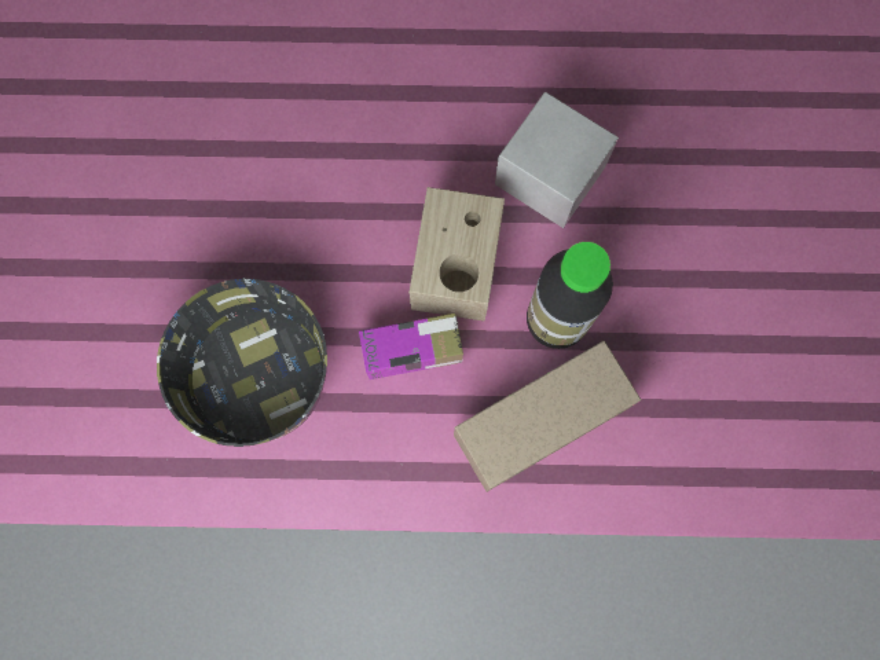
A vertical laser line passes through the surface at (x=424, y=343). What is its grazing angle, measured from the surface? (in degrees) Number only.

90

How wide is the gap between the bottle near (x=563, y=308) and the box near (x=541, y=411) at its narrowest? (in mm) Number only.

14

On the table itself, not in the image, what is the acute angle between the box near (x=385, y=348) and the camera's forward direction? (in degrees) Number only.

79

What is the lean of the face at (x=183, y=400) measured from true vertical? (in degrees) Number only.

8

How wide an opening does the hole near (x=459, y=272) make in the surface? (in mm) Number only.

29

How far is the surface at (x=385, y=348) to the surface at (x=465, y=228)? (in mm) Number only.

108

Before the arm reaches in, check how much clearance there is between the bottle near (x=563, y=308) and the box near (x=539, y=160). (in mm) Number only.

50

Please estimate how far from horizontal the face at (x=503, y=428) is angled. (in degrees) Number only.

0

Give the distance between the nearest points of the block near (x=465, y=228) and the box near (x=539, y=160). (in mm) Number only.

25

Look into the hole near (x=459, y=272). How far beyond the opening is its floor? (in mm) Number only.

45

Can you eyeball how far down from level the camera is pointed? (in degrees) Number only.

78

